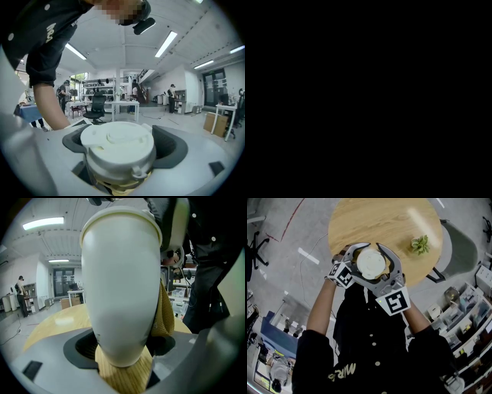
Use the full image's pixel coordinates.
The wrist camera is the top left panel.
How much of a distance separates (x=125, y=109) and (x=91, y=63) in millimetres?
3395

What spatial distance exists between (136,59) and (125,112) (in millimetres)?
3039

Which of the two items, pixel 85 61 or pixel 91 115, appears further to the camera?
pixel 85 61

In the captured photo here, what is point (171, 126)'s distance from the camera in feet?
4.495

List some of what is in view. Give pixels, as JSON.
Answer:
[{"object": "lid", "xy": [117, 147]}]

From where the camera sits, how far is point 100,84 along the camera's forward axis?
298.7 centimetres

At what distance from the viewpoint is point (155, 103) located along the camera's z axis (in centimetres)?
438.9

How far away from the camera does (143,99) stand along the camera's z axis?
203.39 inches

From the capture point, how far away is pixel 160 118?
210.8 centimetres

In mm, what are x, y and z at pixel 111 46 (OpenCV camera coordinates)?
(-404, -2016, 1851)

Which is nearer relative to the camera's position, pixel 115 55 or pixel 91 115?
pixel 91 115

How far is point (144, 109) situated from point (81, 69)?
495.0cm

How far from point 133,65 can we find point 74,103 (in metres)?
3.806

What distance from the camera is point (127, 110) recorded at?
340.0 cm

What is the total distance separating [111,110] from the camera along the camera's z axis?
3264 millimetres

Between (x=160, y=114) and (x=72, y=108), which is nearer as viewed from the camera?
(x=72, y=108)

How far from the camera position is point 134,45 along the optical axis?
173.2 cm

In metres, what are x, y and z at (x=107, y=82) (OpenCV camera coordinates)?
(-0.722, -0.711, 2.812)
